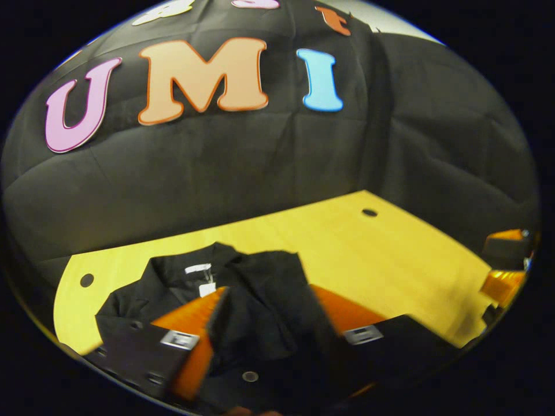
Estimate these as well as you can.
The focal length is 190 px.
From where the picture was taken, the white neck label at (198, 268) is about 310 mm away.
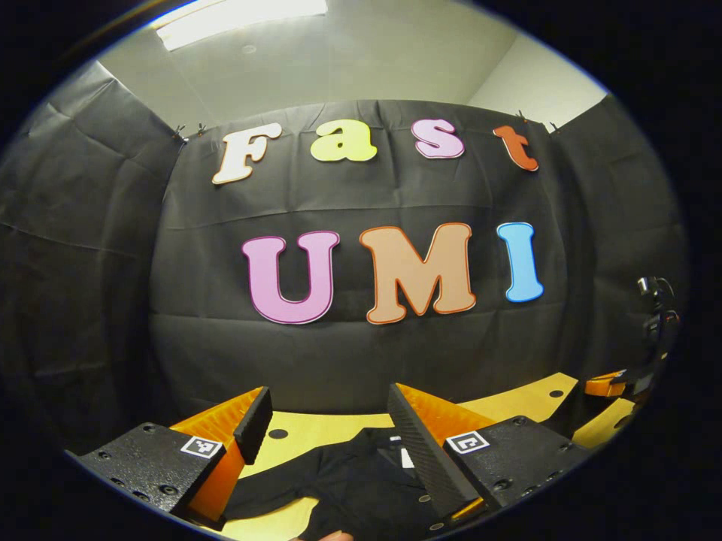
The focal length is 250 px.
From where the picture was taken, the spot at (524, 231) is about 598 mm away.
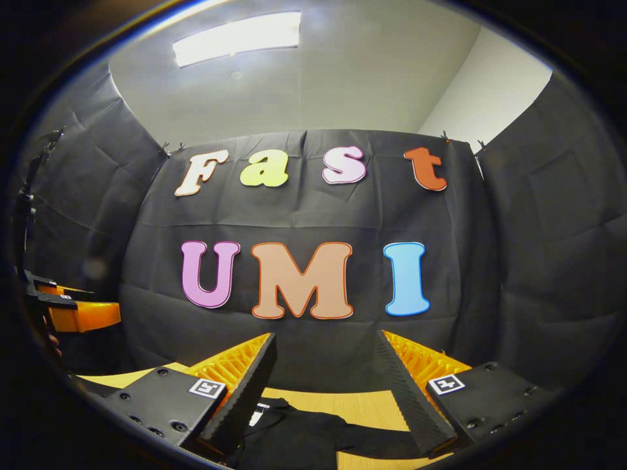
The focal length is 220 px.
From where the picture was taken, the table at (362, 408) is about 440 mm away.
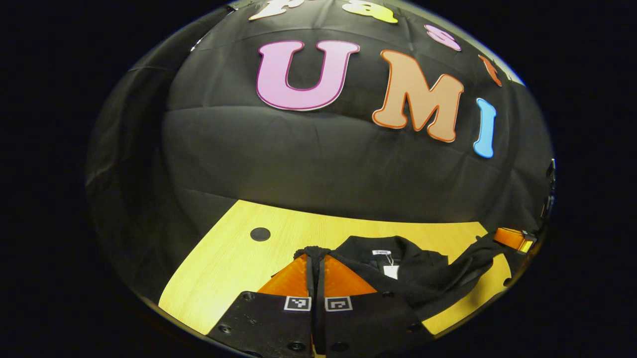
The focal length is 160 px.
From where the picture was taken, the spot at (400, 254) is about 317 mm away.
